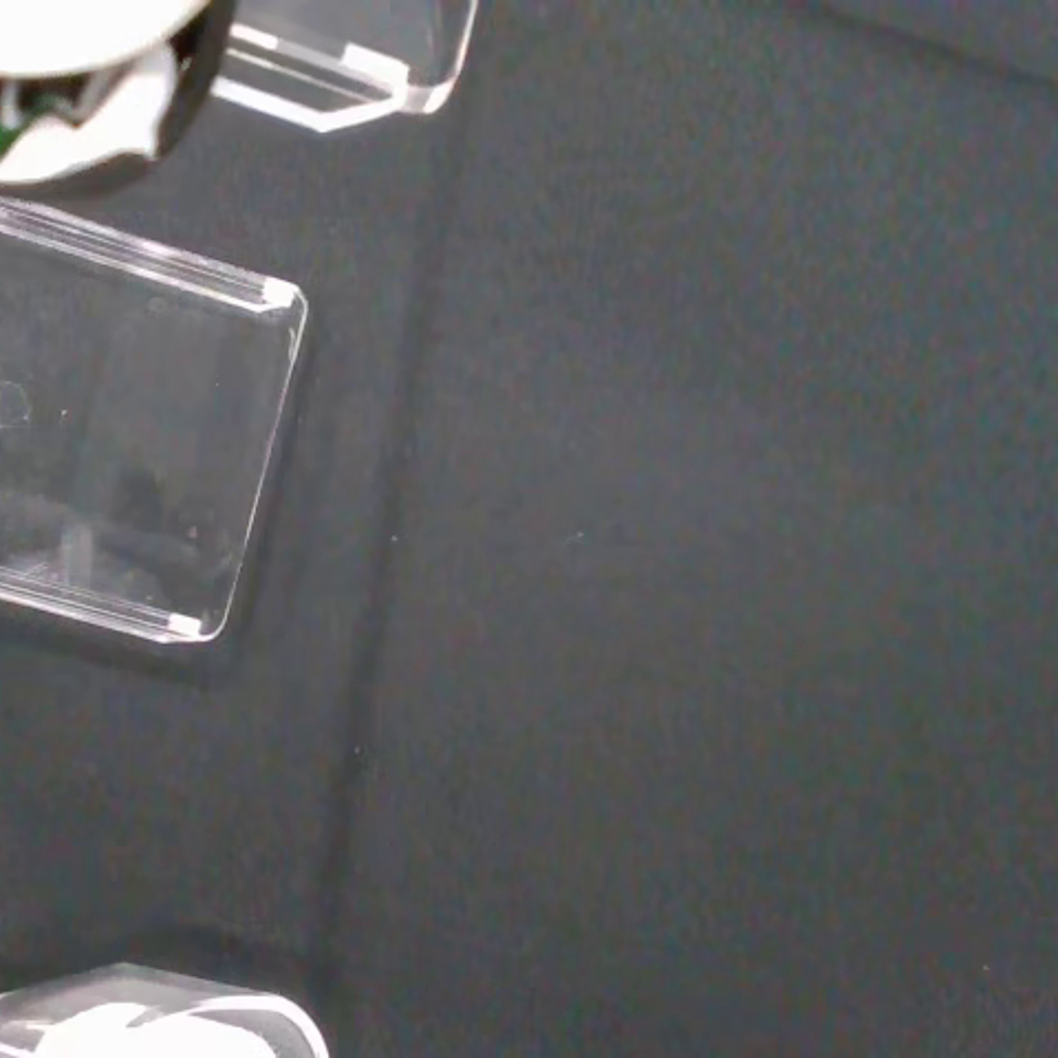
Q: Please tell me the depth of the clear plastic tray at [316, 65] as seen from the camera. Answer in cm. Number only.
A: 14.4
